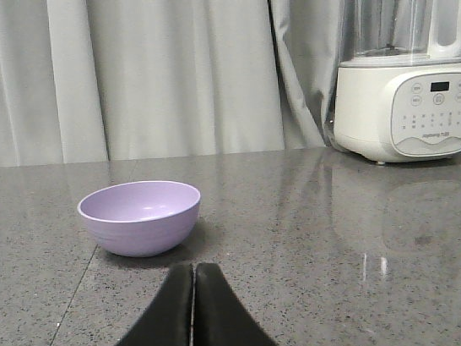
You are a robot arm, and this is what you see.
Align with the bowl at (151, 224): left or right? left
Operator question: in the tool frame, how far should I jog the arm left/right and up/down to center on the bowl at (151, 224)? left by 39 millimeters, down by 106 millimeters
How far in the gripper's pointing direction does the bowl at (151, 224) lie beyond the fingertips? 264 millimeters
